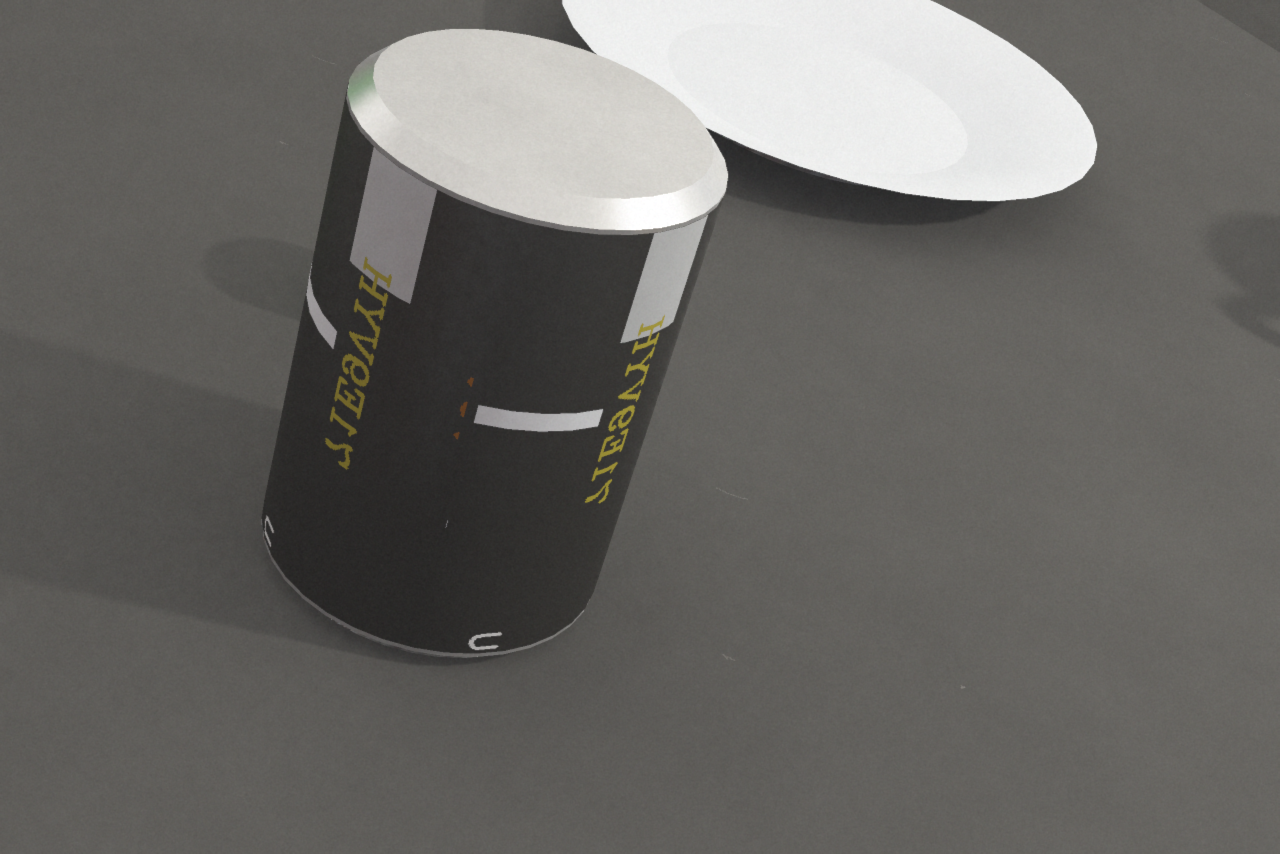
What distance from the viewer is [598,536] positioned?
395 millimetres

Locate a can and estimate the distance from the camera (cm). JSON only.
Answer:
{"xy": [483, 337], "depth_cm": 34.8}

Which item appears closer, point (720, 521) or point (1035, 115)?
point (720, 521)

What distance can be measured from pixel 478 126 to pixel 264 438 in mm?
122

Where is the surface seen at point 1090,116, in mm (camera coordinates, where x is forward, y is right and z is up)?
(754, 176, 122)

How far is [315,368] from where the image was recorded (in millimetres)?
373

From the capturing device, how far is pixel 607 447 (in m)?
0.38

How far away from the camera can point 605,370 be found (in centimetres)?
36.0

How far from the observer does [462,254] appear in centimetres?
34.0

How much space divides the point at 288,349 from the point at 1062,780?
0.688ft

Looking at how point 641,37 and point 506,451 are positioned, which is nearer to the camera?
point 506,451

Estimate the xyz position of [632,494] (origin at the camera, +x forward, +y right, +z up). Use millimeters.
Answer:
(462, -2, -16)

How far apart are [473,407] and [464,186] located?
4.4cm

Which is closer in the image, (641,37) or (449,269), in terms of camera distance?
(449,269)

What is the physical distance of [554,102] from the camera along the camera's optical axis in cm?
36.7

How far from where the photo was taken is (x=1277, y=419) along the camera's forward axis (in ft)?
1.92

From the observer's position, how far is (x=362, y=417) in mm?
366

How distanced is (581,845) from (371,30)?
1.168 ft
